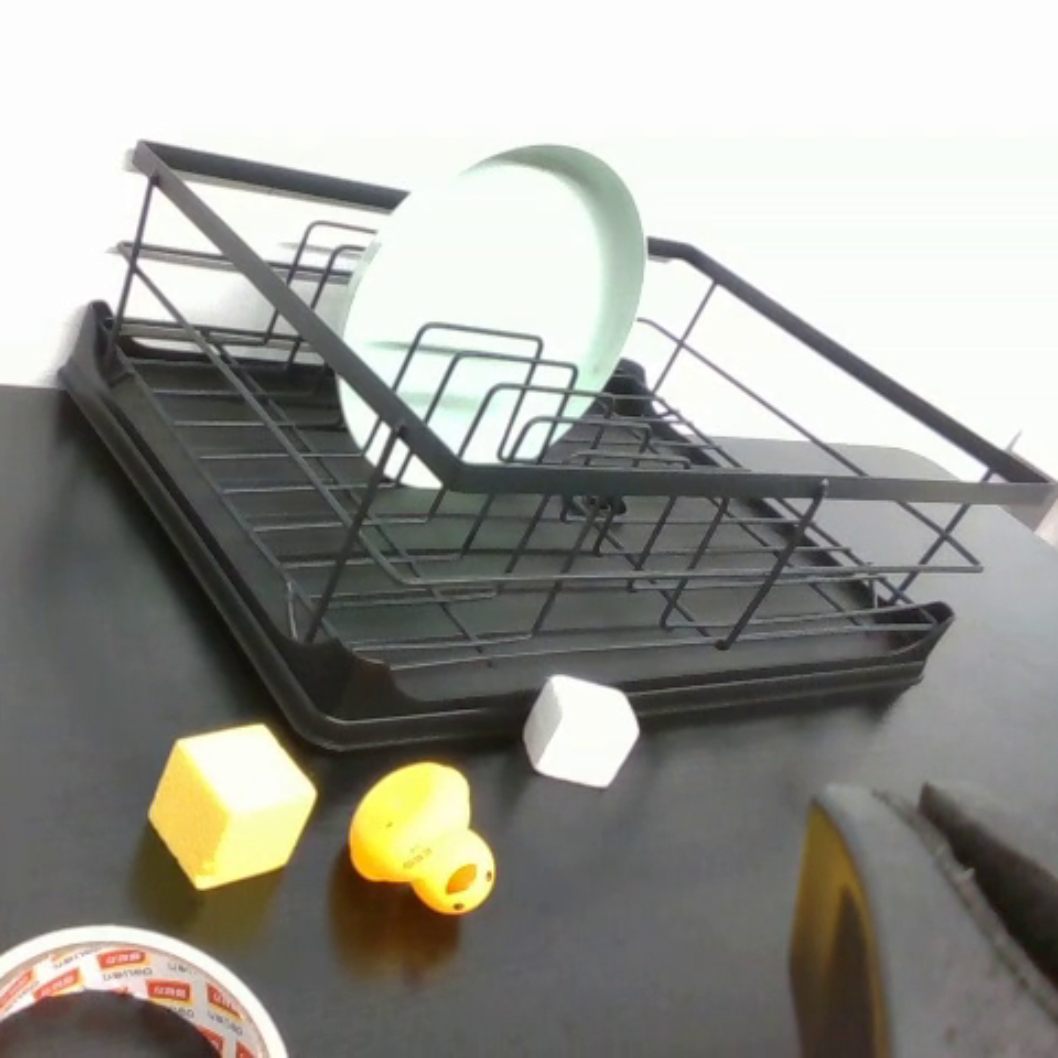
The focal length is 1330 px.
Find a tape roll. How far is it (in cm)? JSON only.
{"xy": [142, 964], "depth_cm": 38.3}
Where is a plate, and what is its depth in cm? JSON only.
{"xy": [505, 274], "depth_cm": 75.0}
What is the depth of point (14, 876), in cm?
41.6
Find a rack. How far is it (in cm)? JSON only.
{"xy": [366, 578], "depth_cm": 62.8}
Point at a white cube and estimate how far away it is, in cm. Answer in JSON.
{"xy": [583, 728], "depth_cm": 54.7}
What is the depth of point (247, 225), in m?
0.727
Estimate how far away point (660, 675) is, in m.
0.648
